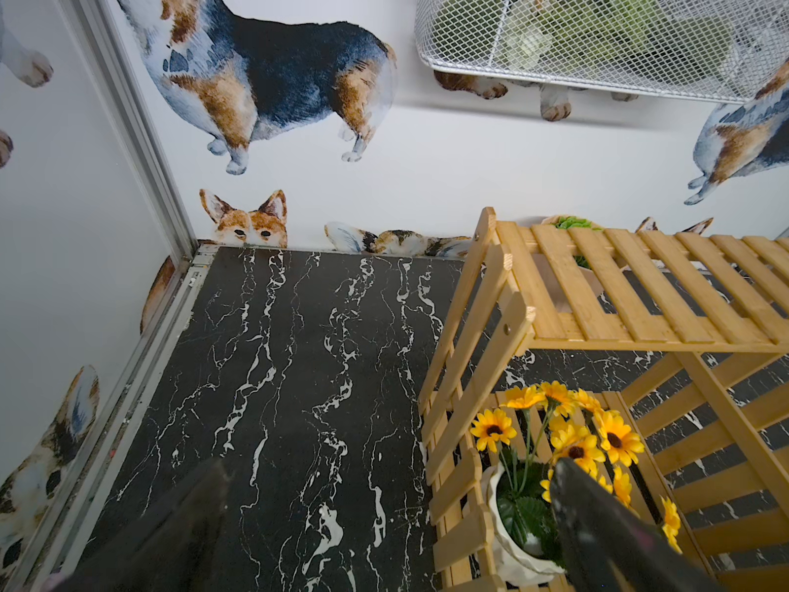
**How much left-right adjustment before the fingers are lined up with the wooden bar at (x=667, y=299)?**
right 17.7 centimetres

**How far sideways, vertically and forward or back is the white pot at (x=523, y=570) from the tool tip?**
right 10.5 centimetres, down 21.5 centimetres and forward 7.6 centimetres

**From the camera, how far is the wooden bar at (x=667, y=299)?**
21.0 centimetres

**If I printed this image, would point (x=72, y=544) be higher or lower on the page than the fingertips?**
lower

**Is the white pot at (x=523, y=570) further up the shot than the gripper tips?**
no

